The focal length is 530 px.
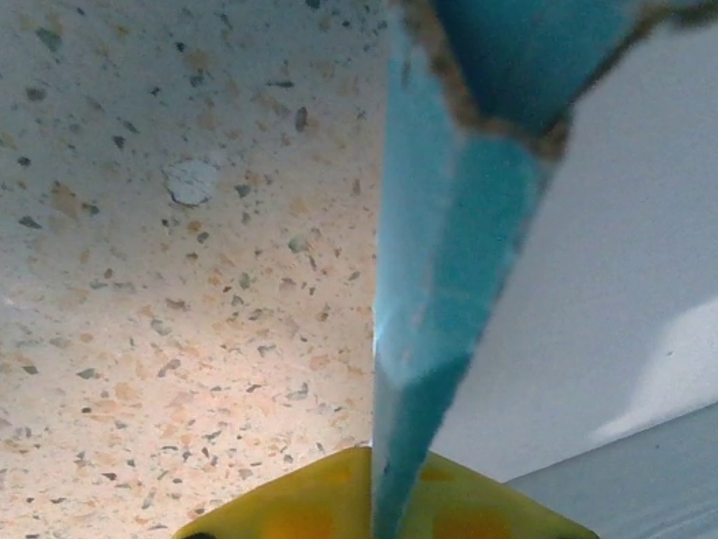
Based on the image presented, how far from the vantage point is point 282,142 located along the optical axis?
3.41 inches

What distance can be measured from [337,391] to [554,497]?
8.2 cm

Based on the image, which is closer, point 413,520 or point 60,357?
point 413,520

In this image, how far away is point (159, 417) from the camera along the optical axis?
10.6 centimetres

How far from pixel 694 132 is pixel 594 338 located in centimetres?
5.0

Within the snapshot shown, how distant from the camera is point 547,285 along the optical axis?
0.362ft

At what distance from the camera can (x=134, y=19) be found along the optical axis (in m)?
0.073

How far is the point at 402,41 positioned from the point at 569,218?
4.7 centimetres

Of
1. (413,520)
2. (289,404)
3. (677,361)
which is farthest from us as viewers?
(677,361)

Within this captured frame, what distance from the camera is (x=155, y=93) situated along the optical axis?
3.06 inches

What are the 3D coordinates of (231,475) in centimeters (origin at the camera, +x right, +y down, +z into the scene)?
(-2.9, 4.6, 11.9)

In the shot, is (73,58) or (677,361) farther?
(677,361)

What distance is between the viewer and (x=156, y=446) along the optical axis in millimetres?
109

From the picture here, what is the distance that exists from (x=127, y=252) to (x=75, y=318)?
0.015m

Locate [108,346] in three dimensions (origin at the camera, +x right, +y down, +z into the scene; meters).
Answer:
(-0.044, 0.014, 0.095)

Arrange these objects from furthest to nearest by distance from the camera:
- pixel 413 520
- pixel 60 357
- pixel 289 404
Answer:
pixel 289 404 → pixel 60 357 → pixel 413 520

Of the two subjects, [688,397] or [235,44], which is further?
[688,397]

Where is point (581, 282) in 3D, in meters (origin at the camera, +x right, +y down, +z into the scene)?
(0.048, 0.003, 0.112)

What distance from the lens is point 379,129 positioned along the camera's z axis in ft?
0.297

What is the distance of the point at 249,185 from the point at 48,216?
0.030 m

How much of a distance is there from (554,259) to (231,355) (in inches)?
2.65

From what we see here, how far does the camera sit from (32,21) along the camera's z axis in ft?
0.228

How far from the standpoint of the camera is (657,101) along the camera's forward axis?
93mm
